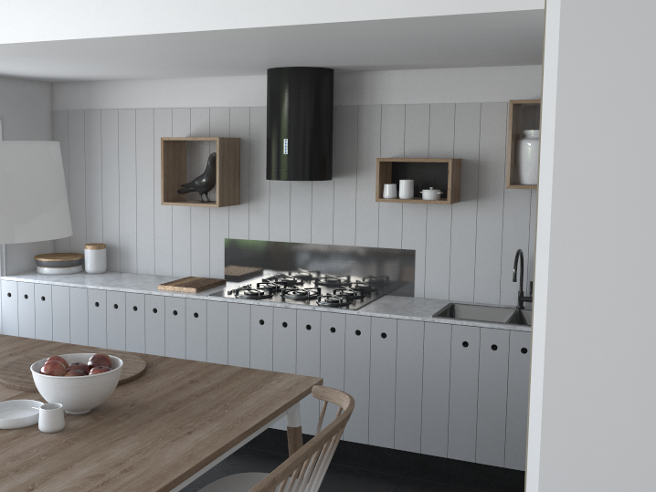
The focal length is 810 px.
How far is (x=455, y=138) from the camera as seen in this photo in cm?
488

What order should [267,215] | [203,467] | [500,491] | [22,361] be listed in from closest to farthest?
[203,467] → [22,361] → [500,491] → [267,215]

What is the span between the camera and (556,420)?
1.18 m

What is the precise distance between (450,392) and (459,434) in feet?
0.75

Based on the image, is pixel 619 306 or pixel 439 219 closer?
pixel 619 306

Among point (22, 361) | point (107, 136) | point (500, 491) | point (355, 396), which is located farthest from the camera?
point (107, 136)

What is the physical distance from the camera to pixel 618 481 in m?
1.16

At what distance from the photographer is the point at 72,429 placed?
260 cm

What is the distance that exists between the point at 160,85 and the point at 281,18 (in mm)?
2645

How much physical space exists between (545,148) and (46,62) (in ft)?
12.4

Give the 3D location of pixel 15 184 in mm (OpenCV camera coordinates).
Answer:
(-881, -173, 2226)

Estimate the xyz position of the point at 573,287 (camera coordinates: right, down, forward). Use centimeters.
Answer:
(34, 6, 115)

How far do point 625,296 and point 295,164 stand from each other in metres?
3.79

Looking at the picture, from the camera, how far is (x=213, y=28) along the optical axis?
10.8 feet

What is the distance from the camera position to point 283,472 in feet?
7.19

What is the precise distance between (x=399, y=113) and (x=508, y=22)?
190cm

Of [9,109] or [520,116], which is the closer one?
[520,116]

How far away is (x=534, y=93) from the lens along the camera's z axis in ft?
15.4

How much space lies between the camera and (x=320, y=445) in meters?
2.46

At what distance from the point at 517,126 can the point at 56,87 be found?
3.41 meters

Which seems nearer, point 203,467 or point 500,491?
point 203,467

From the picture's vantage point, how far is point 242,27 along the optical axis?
3.23m

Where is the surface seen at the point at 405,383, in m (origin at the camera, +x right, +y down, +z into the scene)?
(0.43, 0.77, 4.56)
